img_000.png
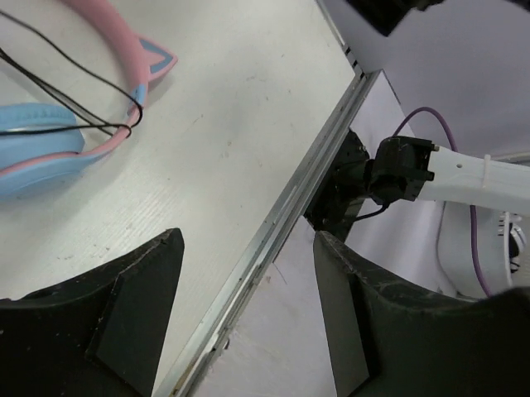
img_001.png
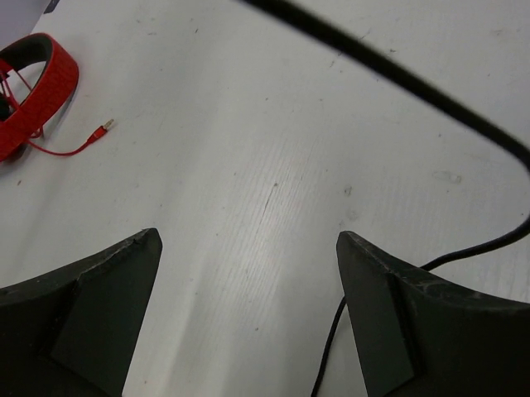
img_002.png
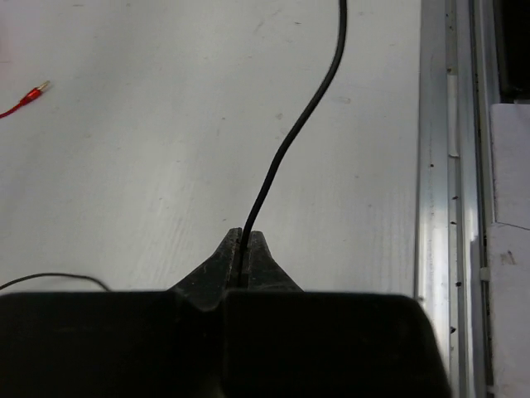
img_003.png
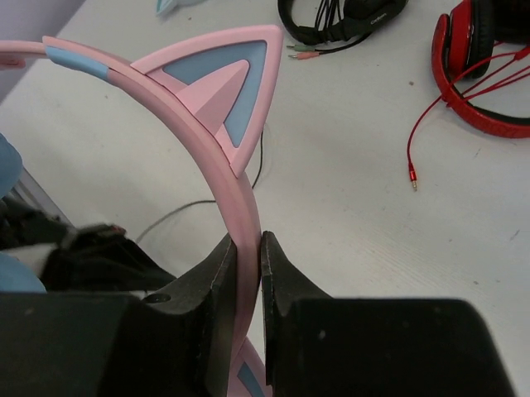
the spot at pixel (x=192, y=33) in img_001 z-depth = 32.1 cm
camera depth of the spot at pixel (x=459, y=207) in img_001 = 16.2 cm
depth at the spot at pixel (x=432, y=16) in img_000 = 55.2 cm
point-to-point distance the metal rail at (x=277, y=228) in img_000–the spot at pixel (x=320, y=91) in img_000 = 25.1 cm
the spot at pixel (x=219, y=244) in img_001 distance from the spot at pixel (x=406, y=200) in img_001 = 11.9 cm
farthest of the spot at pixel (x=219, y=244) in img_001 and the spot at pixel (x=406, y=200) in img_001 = the spot at pixel (x=219, y=244) in img_001
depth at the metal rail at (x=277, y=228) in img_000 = 46.2 cm
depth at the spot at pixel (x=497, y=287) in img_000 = 70.7 cm
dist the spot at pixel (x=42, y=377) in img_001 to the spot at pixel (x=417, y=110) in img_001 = 20.6 cm
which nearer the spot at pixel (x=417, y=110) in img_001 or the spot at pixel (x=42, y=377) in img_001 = the spot at pixel (x=42, y=377) in img_001
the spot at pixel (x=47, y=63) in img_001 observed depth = 36.3 cm
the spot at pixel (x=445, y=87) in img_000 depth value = 63.5 cm
